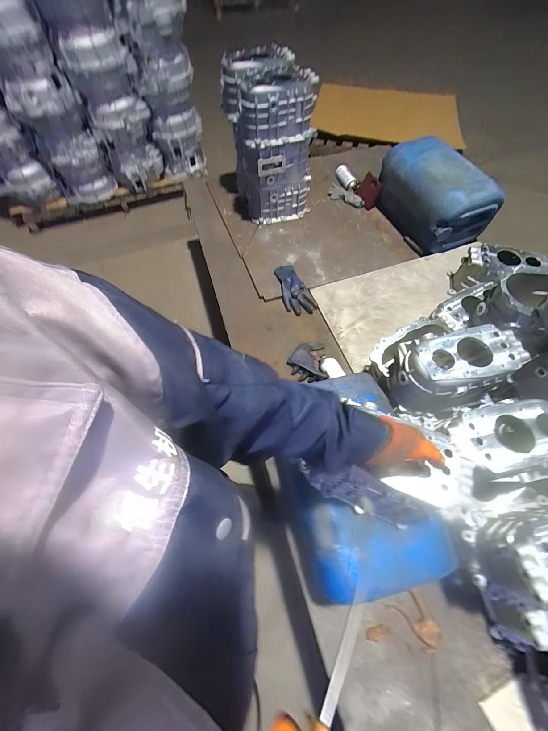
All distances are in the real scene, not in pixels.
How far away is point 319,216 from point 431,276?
1.918ft

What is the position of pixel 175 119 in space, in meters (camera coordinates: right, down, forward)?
(-0.674, -1.686, 2.022)

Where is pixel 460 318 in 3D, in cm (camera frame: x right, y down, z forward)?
(57.9, -14.5, 91.8)

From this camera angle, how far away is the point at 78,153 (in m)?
2.135

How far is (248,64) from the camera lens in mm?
1100

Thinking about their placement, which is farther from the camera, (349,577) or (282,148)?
(282,148)

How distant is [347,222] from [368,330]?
22.95 inches

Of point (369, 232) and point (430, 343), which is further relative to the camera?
point (369, 232)

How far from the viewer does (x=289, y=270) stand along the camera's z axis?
1226mm

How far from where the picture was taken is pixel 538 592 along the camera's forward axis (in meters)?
0.482

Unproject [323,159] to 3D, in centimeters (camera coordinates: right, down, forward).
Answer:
(25.1, -104.1, 148.8)

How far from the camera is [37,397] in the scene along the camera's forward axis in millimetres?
129

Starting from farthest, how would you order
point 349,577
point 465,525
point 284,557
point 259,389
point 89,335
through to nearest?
point 284,557 → point 465,525 → point 349,577 → point 259,389 → point 89,335

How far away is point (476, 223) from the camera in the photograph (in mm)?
1156

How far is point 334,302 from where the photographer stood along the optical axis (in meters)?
1.167

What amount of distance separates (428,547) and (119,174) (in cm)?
292.0

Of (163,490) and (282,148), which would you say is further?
(282,148)

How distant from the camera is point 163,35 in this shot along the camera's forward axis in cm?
191.3

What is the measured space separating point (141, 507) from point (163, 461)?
2.5 cm

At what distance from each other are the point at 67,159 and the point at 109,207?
0.382 m

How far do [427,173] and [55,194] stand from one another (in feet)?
8.163

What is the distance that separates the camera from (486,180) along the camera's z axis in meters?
1.102

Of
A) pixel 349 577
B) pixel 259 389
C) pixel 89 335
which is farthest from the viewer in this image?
pixel 349 577
